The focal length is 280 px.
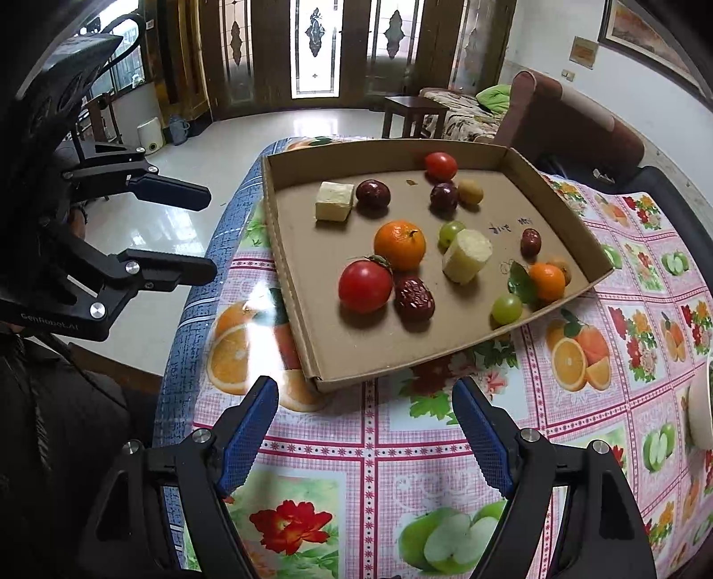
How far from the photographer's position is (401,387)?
0.161m

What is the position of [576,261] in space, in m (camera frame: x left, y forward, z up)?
(-0.234, 0.233, 0.050)

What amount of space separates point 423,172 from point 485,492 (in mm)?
302

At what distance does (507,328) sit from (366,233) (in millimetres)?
130

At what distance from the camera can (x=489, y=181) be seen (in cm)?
28.5

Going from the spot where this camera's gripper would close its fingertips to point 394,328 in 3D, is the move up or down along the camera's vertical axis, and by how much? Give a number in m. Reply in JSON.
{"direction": "up", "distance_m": 0.023}

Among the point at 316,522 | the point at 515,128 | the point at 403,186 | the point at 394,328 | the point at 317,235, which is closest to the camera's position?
the point at 316,522

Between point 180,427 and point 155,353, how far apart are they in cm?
107.9

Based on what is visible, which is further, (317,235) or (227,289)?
(317,235)

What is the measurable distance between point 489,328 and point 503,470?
133mm

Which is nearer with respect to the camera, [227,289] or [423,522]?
[423,522]

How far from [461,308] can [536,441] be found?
0.128 m

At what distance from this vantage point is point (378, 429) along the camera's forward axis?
14.7 centimetres

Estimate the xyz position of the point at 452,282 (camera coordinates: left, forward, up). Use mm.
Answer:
(-67, 198, 18)

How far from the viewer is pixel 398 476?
132mm

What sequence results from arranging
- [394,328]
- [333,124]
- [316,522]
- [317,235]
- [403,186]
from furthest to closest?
[333,124], [403,186], [317,235], [394,328], [316,522]

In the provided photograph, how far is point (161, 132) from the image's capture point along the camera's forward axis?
188.2 cm

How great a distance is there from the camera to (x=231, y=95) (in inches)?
83.54

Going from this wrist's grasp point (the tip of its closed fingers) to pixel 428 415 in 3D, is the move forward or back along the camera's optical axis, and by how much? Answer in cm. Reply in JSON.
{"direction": "forward", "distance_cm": 2.4}

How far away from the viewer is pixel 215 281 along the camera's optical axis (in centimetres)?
18.5

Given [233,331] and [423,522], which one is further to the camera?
[233,331]

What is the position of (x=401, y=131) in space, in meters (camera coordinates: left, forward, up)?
(-0.329, 2.044, 1.545)

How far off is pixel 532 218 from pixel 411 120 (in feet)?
5.114

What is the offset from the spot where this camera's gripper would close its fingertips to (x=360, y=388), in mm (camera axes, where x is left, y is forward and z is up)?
(3, 30, -12)

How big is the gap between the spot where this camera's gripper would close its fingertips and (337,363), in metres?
0.037

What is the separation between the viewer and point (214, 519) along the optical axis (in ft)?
0.139

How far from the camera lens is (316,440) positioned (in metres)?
0.139
